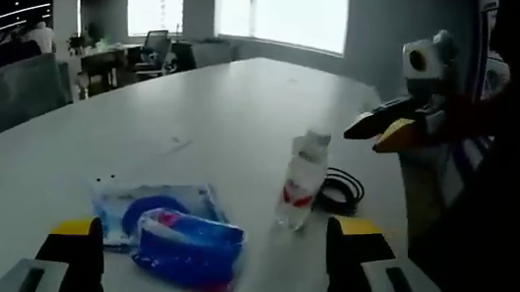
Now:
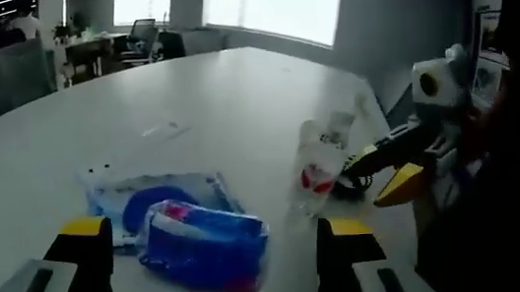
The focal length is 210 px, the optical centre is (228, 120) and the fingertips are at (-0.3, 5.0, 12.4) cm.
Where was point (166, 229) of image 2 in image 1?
[154, 233]
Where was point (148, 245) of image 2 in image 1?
[140, 245]
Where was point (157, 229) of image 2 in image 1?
[147, 232]
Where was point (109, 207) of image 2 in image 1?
[111, 212]
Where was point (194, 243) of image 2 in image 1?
[177, 246]
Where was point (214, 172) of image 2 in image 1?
[206, 184]
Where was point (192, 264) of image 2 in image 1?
[175, 264]
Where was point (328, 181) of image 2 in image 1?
[306, 196]
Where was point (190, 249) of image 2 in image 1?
[174, 251]
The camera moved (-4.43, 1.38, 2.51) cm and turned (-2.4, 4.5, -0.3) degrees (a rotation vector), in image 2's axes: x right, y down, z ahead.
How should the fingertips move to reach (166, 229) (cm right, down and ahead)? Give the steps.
Match in image 1: (154, 233)
Lens distortion: too large to triangulate
Depth by eye ~ 20.1 cm
Right of the camera ~ -6.8 cm
Down from the camera ~ 12.1 cm
Offset = (right, down, depth) - fingertips = (-6.8, 12.1, 20.1) - (-0.3, 5.0, 12.4) = (-6.5, 7.1, 7.7) cm
Between the fingers? no
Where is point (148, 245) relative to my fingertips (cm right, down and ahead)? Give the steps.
Match in image 1: (140, 245)
Lens distortion: too large to triangulate
Depth by eye ~ 19.5 cm
Right of the camera ~ -9.1 cm
Down from the camera ~ 14.3 cm
Offset = (right, down, depth) - fingertips = (-9.1, 14.3, 19.5) - (-0.3, 5.0, 12.4) = (-8.8, 9.3, 7.1) cm
Between the fingers? no
